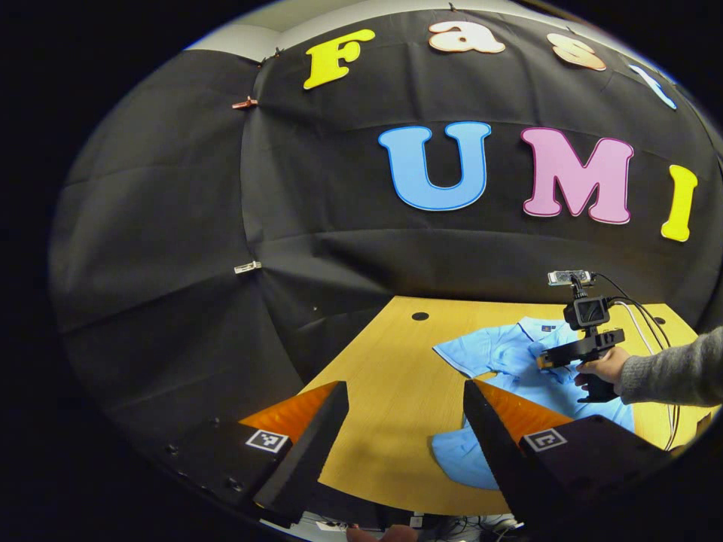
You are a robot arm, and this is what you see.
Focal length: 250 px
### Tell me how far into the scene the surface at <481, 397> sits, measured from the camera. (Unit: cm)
~11.1 cm

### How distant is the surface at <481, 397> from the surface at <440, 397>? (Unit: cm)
~35.8 cm

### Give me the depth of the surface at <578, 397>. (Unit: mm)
~255 mm

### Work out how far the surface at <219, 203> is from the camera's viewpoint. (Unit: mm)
~671 mm

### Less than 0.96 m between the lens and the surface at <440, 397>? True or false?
true

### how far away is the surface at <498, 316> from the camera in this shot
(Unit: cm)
~63.1 cm

